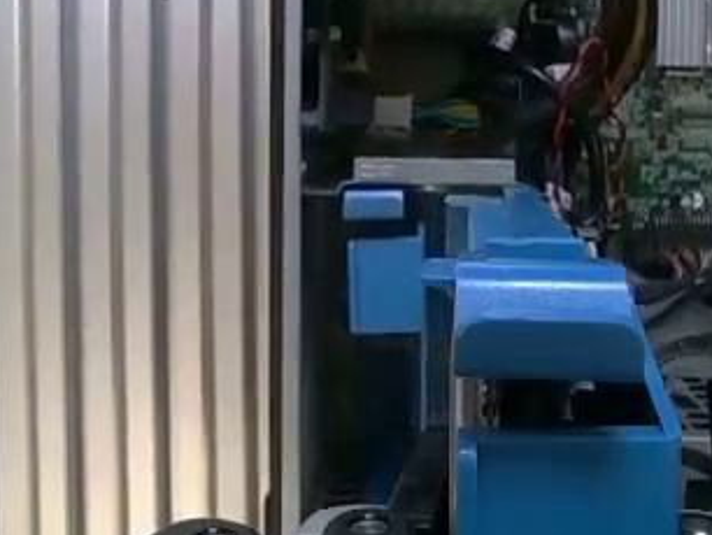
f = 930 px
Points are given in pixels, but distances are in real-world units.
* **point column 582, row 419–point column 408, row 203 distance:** 157 mm
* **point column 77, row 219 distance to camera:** 414 mm
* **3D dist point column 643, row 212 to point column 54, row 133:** 256 mm
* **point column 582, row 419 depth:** 99 mm
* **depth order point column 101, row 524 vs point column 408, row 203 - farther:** point column 101, row 524
